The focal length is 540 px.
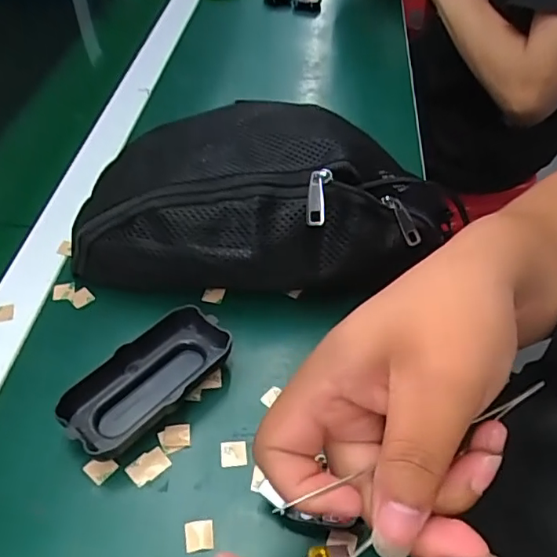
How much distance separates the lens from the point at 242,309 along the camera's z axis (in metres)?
0.411

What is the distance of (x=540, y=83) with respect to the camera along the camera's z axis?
61.6cm

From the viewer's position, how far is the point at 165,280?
39.8 centimetres

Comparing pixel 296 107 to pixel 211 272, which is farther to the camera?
pixel 296 107

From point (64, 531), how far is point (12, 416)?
0.093 m

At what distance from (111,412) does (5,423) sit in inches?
2.73

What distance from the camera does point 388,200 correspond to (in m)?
0.381

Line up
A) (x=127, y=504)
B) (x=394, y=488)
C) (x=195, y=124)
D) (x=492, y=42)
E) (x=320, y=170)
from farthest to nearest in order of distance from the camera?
(x=492, y=42) → (x=195, y=124) → (x=320, y=170) → (x=127, y=504) → (x=394, y=488)

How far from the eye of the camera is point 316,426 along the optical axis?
0.206 m

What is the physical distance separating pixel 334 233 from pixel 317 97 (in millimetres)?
335

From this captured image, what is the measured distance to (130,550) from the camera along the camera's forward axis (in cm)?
28.8

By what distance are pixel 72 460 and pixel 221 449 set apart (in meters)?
0.089

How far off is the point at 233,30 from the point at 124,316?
1.740 feet

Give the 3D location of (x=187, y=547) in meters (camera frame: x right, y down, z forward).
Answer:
(-0.050, 0.146, 0.291)

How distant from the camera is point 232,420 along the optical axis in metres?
0.343

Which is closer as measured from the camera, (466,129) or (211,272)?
(211,272)

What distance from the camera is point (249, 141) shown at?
0.383 m

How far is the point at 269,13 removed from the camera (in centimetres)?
80.1

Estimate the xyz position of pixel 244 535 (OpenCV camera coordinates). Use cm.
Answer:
(-1.9, 14.3, 29.8)

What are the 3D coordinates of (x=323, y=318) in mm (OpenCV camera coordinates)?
(34, 30, 401)

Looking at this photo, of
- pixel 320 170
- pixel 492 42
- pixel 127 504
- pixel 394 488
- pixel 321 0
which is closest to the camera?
pixel 394 488

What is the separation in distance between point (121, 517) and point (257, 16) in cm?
70.8
